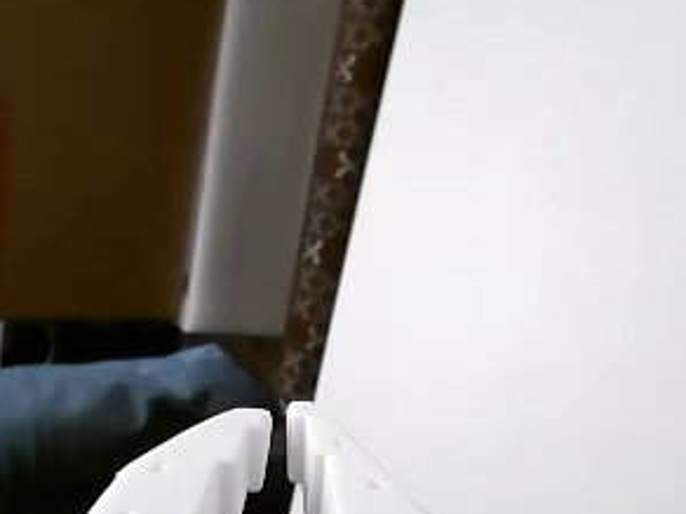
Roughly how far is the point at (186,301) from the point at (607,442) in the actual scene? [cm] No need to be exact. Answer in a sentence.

Measured in 3D, the distance from the point at (186,301) to the point at (607,442) is 66 centimeters.

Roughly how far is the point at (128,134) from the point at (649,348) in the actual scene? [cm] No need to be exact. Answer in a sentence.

Measured in 3D, the distance from the point at (128,134) to the point at (649,348) is 66 centimeters.

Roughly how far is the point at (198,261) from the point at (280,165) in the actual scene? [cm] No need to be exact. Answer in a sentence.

Measured in 3D, the distance from the point at (198,261) to the point at (280,165) is 14 centimeters.

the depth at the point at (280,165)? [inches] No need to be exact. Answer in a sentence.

The point at (280,165) is at a depth of 37 inches.

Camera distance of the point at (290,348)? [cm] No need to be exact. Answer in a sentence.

The point at (290,348) appears at a camera distance of 94 centimeters.

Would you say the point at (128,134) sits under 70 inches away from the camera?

Yes

